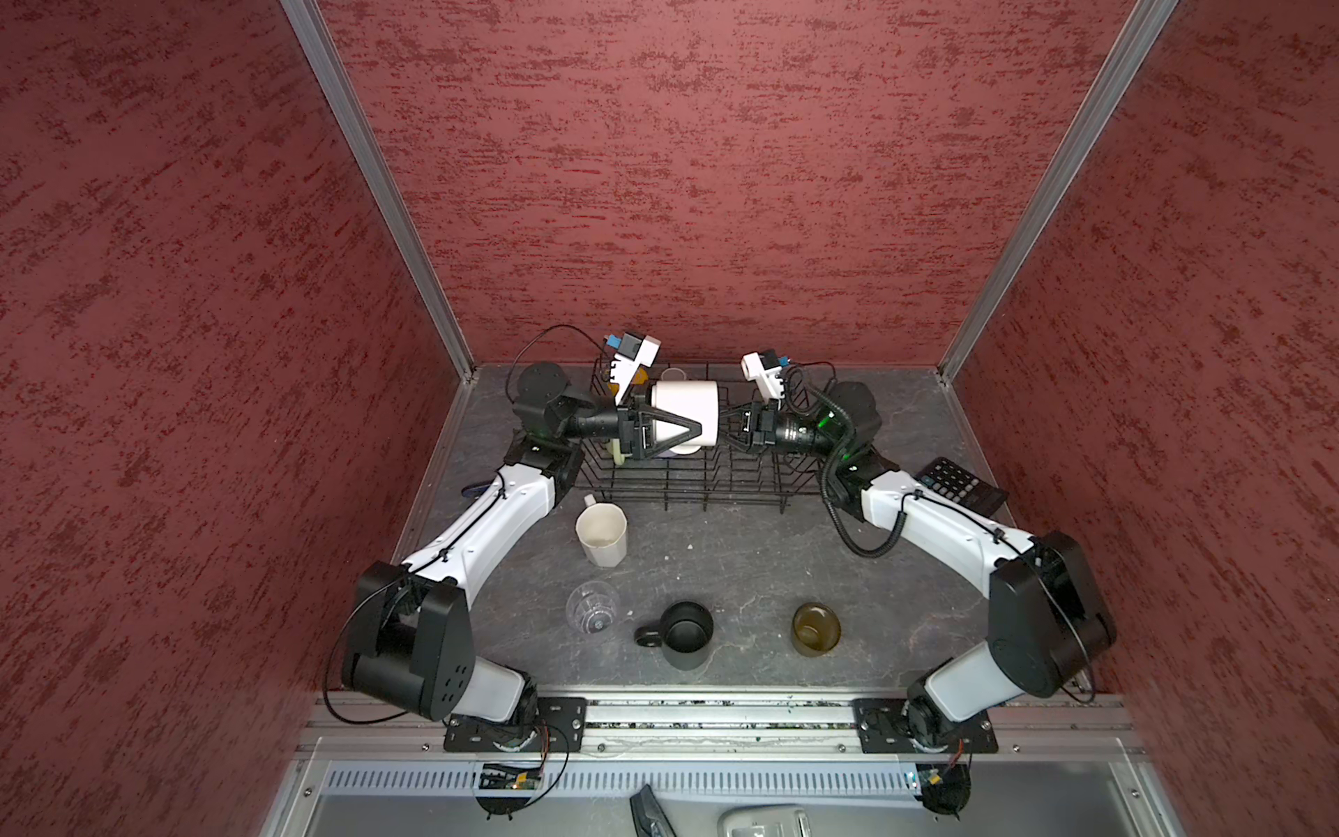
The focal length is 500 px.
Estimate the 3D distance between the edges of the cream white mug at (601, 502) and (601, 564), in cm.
10.4
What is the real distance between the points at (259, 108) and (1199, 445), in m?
1.318
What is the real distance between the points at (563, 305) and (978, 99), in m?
0.853
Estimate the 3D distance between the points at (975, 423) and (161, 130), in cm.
144.0
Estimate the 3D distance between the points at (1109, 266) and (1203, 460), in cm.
33.8
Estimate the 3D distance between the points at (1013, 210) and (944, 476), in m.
0.531
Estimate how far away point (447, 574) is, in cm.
45.1
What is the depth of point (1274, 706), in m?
0.581
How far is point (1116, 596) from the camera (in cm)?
79.4
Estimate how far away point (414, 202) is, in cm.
95.7
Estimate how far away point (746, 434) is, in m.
0.672
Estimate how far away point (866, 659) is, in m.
0.822
